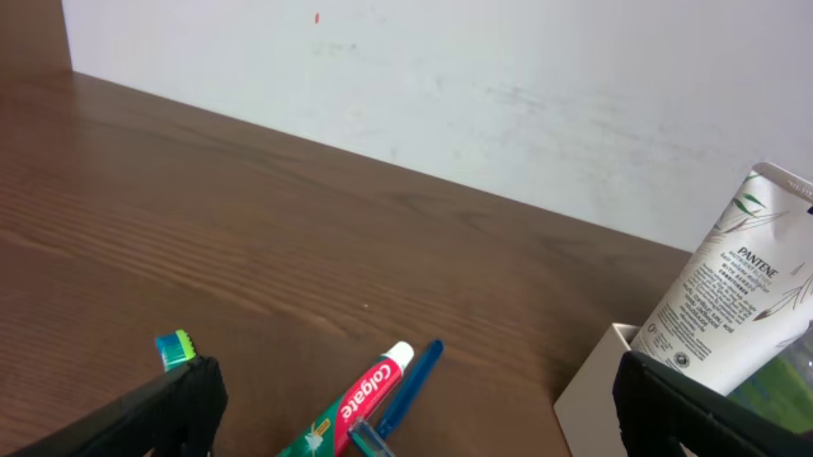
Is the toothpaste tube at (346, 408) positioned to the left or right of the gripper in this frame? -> left
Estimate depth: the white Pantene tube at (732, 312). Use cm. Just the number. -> 20.4
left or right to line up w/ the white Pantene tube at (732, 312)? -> right
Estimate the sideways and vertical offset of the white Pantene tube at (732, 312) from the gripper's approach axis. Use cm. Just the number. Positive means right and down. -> [16.2, 5.5]
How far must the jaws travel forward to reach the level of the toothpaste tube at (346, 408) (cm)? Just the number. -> 10.6
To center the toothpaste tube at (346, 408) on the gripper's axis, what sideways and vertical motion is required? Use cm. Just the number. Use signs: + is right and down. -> [-3.8, 13.5]
